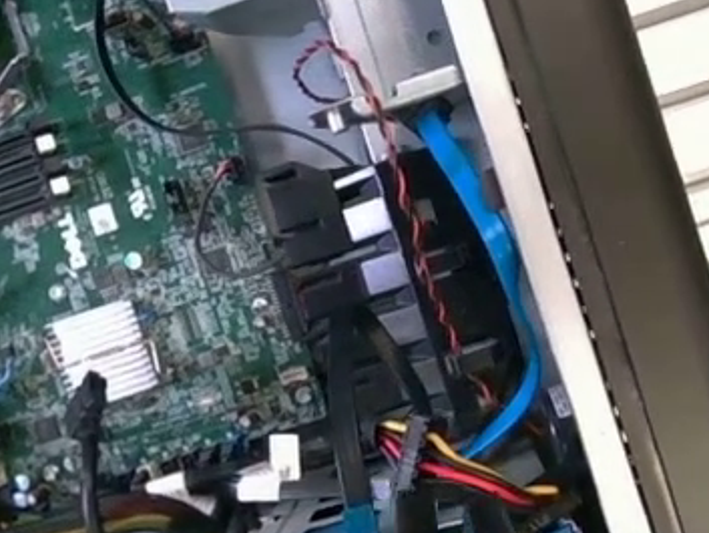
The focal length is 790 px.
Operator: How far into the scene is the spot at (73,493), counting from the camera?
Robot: That's 0.384 m.
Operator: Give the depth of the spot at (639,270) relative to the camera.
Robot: Looks like 0.206 m.
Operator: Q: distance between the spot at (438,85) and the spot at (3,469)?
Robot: About 0.298 m apart.
